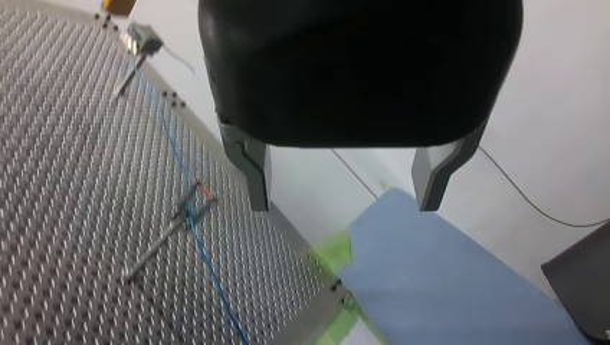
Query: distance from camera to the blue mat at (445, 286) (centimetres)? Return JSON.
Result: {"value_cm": 108.6}
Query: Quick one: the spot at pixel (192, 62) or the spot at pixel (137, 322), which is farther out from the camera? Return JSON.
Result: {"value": "spot at pixel (192, 62)"}
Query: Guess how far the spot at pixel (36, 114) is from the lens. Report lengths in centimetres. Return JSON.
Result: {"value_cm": 61.9}
